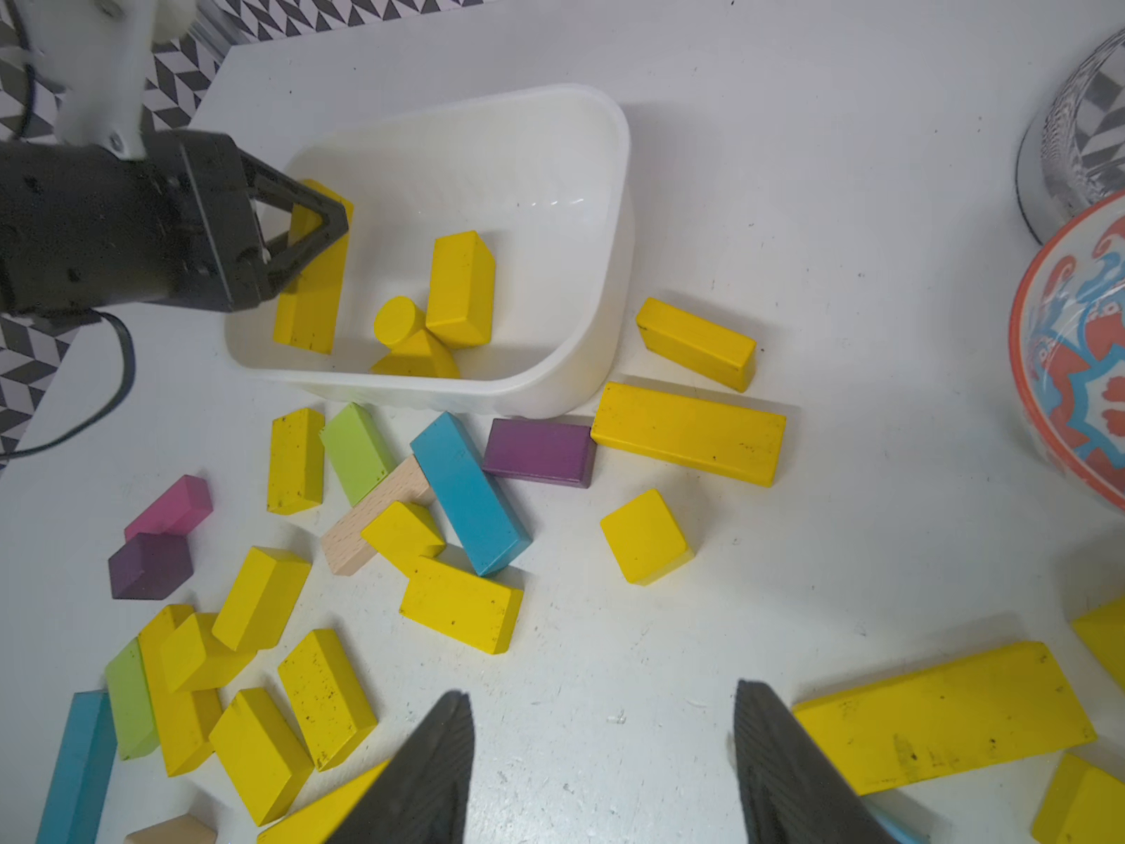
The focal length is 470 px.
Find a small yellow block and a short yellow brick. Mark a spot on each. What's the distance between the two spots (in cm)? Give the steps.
Small yellow block: pixel (259, 751), depth ~ 25.2 cm
Short yellow brick: pixel (325, 693), depth ~ 25.2 cm
Offset across the image ~ 4.7 cm
Depth offset = 25.2 - 25.2 = 0.0 cm
Total distance = sqrt(offset across the image**2 + depth offset**2) = sqrt(4.7**2 + 0.0**2) = 4.7 cm
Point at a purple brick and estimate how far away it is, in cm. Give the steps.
Pixel: (545, 452)
Edges: (487, 444), (593, 457)
Apparent span = sqrt((593 - 487)**2 + (457 - 444)**2) = 107 px
Real span ~ 5.9 cm
Distance = focal length * real span / apparent span = 470 * 5.9 / 107 = 25.9 cm
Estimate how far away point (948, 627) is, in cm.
18.8
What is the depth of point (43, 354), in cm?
49.8
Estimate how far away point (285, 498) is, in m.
0.30
